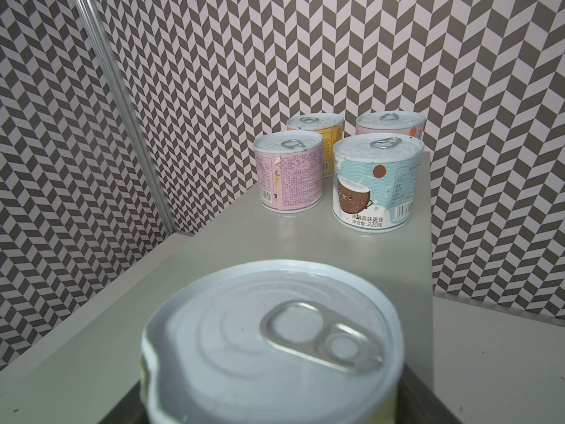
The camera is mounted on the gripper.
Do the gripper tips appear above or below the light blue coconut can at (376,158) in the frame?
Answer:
below
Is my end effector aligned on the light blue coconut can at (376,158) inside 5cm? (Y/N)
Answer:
N
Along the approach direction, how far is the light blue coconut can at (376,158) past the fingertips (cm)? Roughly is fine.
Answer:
12
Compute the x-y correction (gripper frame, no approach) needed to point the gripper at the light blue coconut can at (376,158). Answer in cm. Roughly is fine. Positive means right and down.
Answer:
(9, -5)
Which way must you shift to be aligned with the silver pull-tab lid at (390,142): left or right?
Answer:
right
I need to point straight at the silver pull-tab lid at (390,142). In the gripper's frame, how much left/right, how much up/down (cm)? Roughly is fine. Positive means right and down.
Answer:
(11, -5)
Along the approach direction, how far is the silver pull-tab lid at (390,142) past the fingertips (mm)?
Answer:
155
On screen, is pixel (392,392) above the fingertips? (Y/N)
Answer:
N
